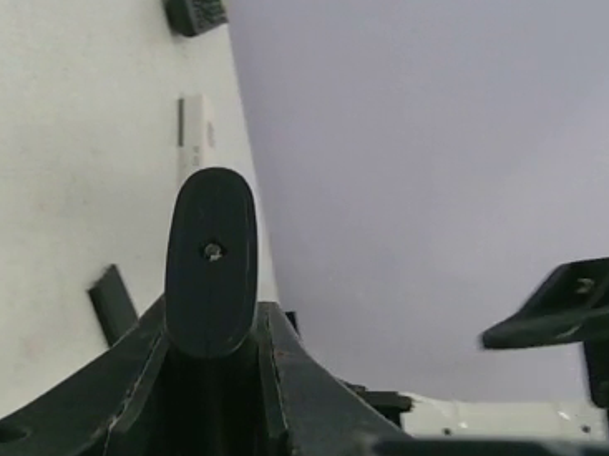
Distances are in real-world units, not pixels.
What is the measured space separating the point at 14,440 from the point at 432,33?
78.8 centimetres

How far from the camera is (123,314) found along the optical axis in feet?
1.343

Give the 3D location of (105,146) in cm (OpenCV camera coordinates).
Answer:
(-13.5, -5.5, 43.2)

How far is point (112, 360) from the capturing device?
100 mm

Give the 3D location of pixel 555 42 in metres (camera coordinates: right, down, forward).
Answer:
(0.284, -0.212, 0.773)

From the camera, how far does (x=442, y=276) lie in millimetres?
828

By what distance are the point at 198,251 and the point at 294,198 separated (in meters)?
0.740

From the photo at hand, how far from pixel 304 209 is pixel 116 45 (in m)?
0.407

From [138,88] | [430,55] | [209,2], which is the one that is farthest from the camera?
[430,55]

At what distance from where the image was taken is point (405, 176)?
818 millimetres

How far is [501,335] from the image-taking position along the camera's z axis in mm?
220

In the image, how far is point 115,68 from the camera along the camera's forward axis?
0.466m

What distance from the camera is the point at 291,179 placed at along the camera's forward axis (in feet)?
2.752

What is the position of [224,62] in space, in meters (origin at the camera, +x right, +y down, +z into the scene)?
(-0.093, -0.193, 0.756)

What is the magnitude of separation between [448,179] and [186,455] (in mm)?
731

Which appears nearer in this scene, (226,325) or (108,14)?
(226,325)

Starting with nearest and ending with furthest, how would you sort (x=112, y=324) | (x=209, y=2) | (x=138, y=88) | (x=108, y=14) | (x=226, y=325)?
1. (x=226, y=325)
2. (x=112, y=324)
3. (x=108, y=14)
4. (x=138, y=88)
5. (x=209, y=2)

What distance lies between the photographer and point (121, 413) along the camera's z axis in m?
0.079

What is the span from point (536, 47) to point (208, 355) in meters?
0.773

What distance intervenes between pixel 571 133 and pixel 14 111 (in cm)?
64.7

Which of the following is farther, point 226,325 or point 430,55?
point 430,55

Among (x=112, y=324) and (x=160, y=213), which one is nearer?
(x=112, y=324)

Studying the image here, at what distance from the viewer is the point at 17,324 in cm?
31.0
